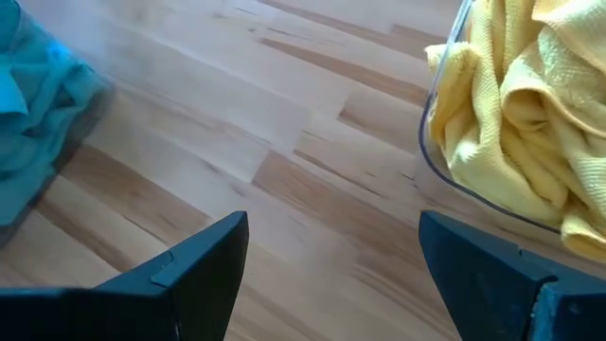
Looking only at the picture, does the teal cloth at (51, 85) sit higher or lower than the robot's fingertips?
higher
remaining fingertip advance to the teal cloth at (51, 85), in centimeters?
19.4 centimeters
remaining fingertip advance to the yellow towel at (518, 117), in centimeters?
8.6 centimeters
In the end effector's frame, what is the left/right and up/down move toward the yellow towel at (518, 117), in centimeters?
11.5 centimeters to the right, then 2.1 centimeters up
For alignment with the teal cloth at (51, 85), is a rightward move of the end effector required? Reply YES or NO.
NO
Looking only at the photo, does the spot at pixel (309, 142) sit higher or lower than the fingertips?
higher
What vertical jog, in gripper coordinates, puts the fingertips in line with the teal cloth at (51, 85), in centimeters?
3.1 centimeters up
